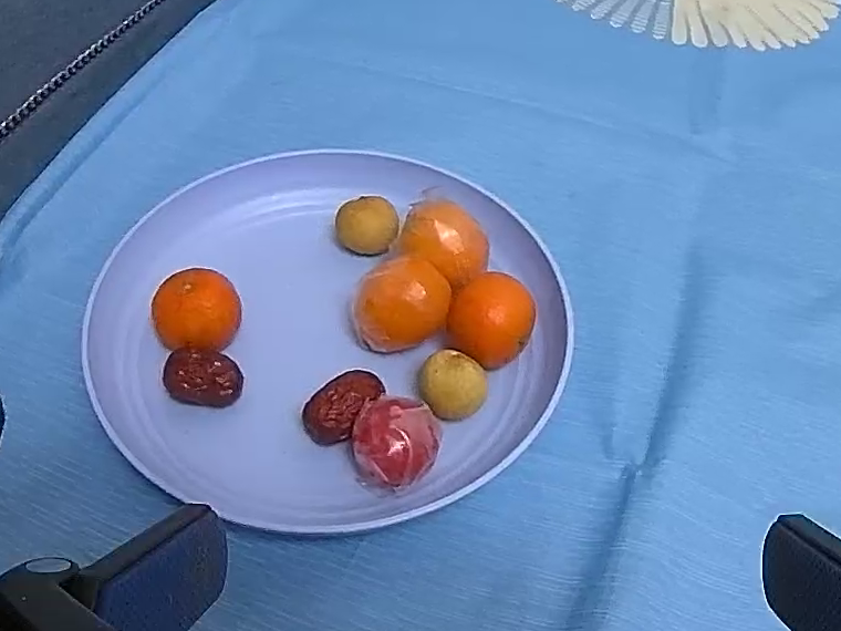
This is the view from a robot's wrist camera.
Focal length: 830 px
Suppose a life-size photo of the plate located at (253, 223) is scaled to the real-world size of the plastic-wrapped red apple. Does it get reduced?
=> yes
Which would less easily pass through a narrow gap, the plastic-wrapped red apple or the plate located at (253, 223)?
=> the plate
